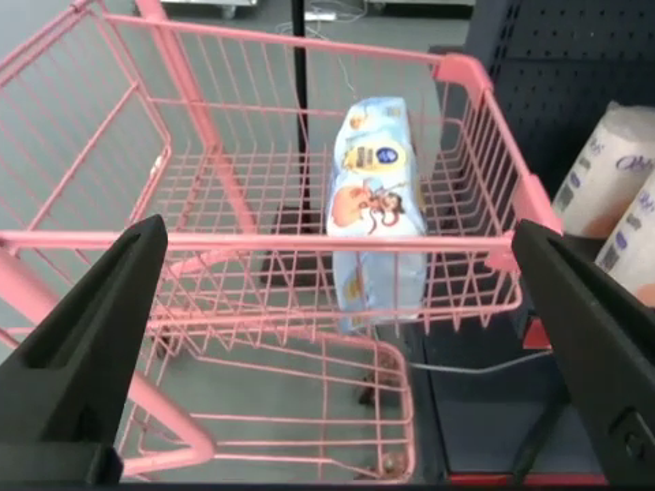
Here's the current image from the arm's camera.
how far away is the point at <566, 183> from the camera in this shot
597 millimetres
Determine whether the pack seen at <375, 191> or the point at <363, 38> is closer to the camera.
the pack seen at <375, 191>
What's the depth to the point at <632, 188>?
537 millimetres
